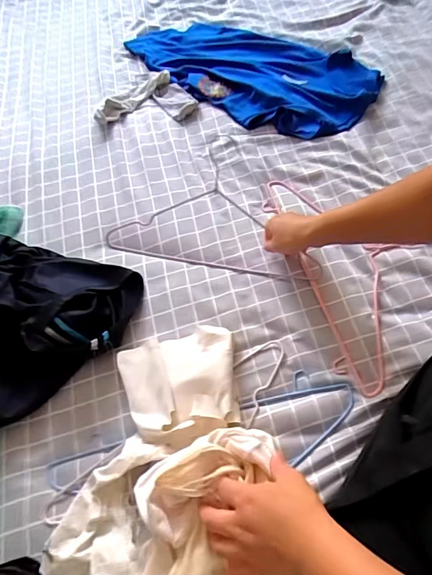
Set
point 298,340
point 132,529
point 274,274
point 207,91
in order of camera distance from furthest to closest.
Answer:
point 207,91
point 274,274
point 298,340
point 132,529

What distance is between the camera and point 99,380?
2.181 feet

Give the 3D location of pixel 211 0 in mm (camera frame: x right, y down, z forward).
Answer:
(-9, -810, 1169)

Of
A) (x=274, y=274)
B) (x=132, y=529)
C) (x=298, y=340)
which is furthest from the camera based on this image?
(x=274, y=274)

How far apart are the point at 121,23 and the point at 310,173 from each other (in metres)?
0.76

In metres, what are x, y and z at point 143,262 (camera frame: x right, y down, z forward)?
(-0.123, -0.045, 0.753)

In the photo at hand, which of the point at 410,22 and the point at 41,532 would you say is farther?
the point at 410,22

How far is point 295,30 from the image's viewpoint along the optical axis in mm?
1029

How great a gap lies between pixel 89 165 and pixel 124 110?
16.8 centimetres

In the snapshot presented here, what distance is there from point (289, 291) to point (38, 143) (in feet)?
2.12

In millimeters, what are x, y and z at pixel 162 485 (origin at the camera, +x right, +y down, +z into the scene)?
(-57, 221, 477)

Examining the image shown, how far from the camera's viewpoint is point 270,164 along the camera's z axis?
81.6cm

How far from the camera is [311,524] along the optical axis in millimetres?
371

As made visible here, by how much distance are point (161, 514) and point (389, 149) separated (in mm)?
742

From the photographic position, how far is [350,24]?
1.00 meters

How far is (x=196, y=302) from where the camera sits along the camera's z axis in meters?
0.70

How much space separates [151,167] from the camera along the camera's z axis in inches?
33.69

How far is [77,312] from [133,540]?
0.33 meters

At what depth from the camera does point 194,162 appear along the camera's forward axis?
33.58 inches

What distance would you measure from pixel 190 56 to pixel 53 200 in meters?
0.51

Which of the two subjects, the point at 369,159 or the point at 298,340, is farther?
the point at 369,159

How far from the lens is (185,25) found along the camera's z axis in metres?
1.13

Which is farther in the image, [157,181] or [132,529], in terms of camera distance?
[157,181]
